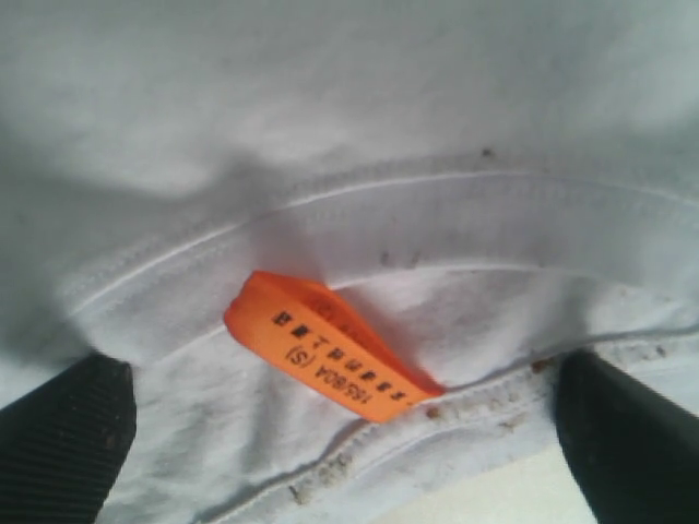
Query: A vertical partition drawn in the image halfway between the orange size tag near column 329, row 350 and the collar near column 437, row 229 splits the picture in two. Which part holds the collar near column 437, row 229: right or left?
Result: right
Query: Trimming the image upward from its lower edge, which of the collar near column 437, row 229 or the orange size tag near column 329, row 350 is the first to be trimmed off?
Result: the orange size tag
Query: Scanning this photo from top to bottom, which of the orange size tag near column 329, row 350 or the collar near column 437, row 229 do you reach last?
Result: the orange size tag
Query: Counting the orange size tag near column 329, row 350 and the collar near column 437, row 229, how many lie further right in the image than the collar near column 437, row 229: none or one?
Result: none
